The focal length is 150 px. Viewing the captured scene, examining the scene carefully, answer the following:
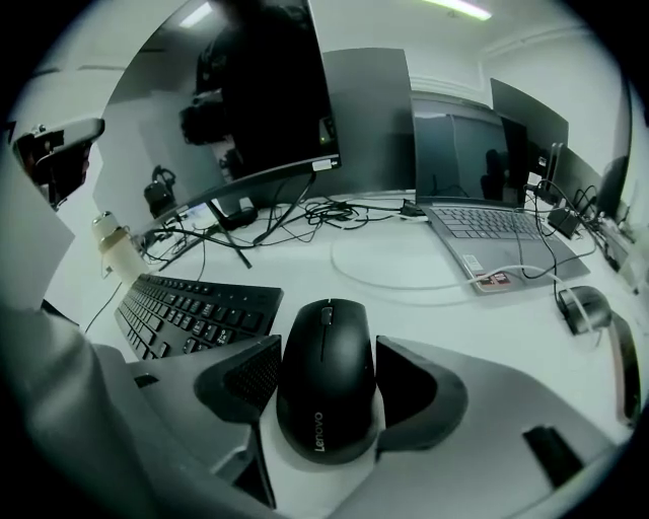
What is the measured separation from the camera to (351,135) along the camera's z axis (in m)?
0.31

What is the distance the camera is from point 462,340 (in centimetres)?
9.8

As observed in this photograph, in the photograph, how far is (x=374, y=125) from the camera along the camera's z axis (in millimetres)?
285

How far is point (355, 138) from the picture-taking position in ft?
1.04

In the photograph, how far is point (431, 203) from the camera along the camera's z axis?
281mm

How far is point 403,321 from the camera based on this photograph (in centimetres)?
12.0

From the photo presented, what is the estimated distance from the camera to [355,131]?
1.000 feet

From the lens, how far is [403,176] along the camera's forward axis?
0.36m

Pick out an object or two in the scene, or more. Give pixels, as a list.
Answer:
- bench (406, 262)
- mouse (325, 401)
- keyboard (188, 309)
